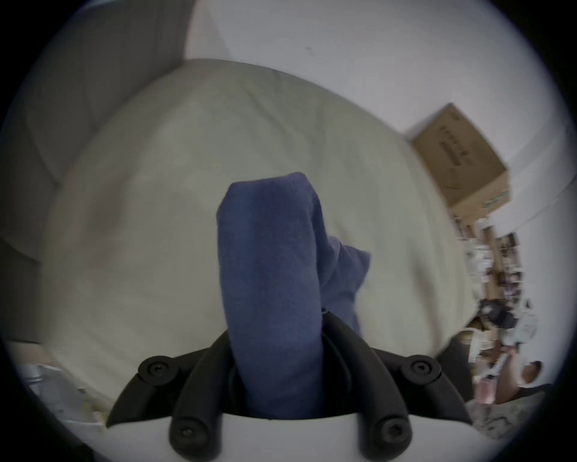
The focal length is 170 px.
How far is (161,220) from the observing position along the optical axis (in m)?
0.190

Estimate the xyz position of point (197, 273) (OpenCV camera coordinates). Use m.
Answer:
(-0.112, 0.051, 0.187)

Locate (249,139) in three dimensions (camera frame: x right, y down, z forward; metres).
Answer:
(-0.078, -0.183, 0.304)

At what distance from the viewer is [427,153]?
0.847m

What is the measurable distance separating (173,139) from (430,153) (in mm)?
1370

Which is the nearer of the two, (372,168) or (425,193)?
(372,168)

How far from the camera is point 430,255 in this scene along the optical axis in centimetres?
39.5

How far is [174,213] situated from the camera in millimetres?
201

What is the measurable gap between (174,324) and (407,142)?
136.1 centimetres

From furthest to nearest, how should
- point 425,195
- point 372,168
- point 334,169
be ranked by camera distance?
point 425,195 > point 372,168 > point 334,169

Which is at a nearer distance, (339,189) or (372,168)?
(339,189)

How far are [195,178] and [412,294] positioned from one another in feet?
1.574

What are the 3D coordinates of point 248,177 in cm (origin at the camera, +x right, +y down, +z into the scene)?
(-6.6, -8.8, 26.6)

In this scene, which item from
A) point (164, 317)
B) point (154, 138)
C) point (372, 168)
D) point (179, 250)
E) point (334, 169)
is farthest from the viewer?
point (372, 168)

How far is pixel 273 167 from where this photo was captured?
0.294 m

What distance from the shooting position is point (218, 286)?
7.47 inches

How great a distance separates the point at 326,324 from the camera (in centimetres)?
7.8

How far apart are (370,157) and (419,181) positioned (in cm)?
35.0

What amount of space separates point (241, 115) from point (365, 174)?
0.345 m

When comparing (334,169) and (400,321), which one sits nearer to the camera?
(400,321)

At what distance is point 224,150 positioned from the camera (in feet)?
0.890

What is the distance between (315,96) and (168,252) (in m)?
0.731

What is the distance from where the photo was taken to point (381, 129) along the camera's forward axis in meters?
0.703
